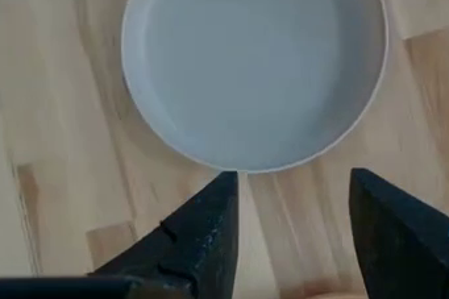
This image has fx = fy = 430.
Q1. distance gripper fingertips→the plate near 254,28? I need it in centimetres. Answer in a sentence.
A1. The separation between the fingertips and the plate near 254,28 measures 22.3 centimeters.

